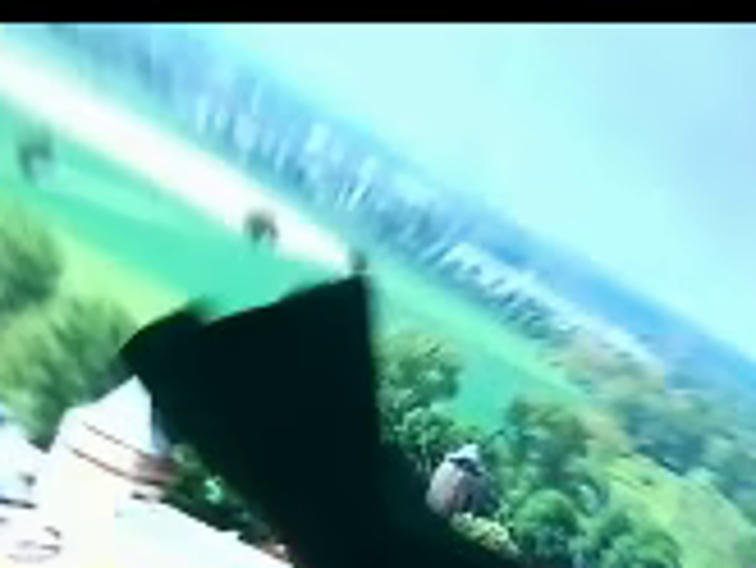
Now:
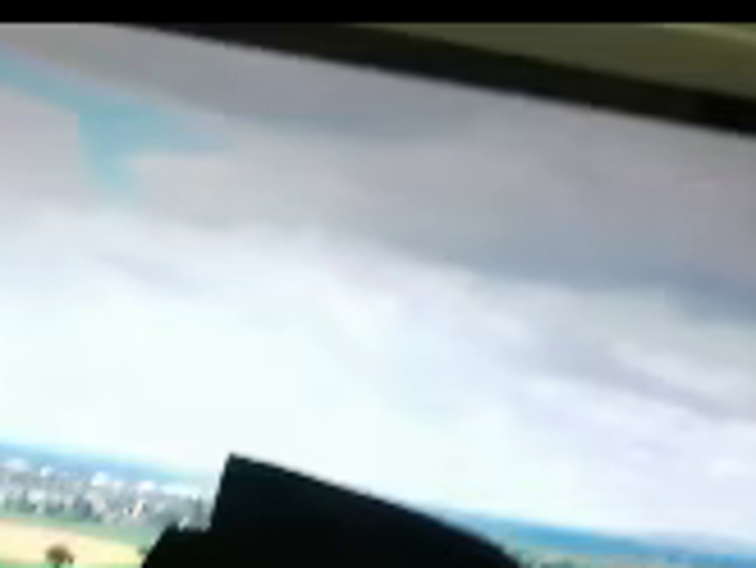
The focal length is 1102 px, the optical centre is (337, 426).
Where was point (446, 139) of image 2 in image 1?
out of view
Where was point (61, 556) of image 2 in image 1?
[263, 227]
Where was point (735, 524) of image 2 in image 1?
out of view
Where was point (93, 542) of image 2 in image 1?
[301, 223]
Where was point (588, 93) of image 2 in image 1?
out of view
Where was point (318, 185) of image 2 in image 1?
out of view
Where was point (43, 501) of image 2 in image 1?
[251, 149]
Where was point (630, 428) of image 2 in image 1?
out of view
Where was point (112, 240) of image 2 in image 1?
out of view
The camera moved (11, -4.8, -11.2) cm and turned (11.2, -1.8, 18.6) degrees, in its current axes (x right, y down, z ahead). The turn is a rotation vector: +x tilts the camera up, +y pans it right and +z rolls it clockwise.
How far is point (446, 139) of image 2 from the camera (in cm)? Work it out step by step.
Same point in image 1: out of view, so can't triangulate
Estimated depth ≈ 71.8 cm
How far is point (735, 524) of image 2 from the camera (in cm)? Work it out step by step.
Same point in image 1: out of view, so can't triangulate
Estimated depth ≈ 59.3 cm
